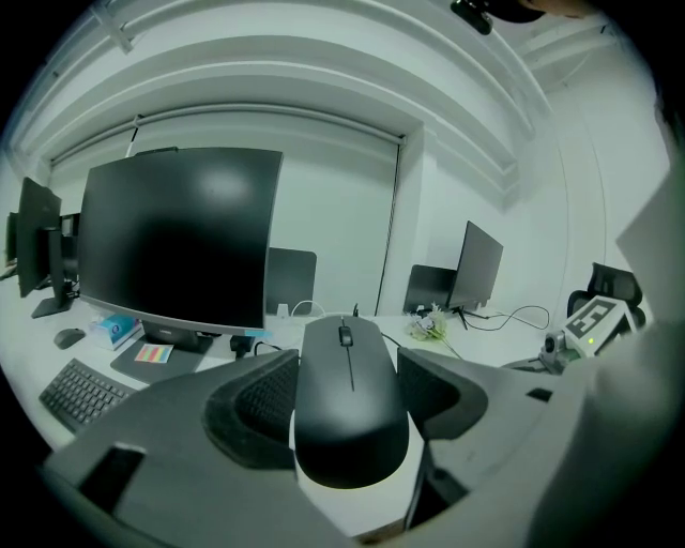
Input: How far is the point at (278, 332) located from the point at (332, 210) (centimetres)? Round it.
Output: Approx. 63 centimetres
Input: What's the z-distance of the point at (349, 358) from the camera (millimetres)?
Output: Approx. 85 millimetres
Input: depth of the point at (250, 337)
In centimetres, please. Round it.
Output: Approx. 37 centimetres
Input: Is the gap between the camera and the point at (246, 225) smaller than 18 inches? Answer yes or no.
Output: Yes
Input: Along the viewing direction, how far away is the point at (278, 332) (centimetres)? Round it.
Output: Approx. 46 centimetres
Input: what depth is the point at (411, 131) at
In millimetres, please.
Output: Approx. 718 millimetres
